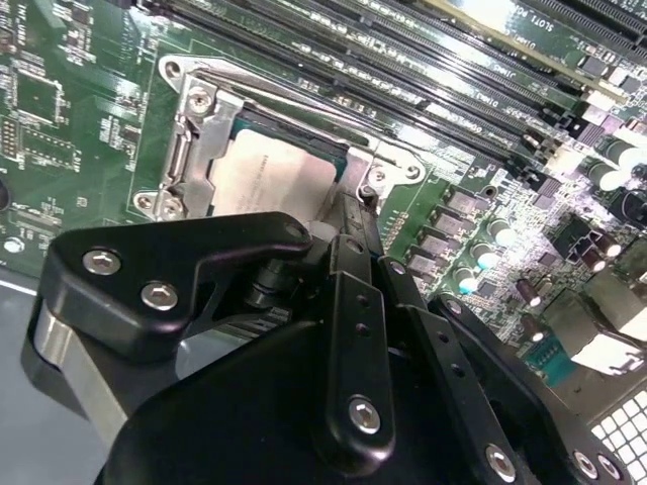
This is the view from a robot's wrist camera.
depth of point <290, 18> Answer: 12.8cm
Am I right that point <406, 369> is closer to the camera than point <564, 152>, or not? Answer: Yes
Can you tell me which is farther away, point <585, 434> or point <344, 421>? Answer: Point <585, 434>
